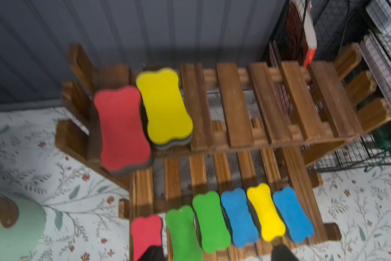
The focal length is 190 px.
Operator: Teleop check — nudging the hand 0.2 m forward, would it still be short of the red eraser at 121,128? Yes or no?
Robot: No.
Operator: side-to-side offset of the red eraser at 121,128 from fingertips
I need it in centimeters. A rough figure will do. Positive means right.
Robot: -8
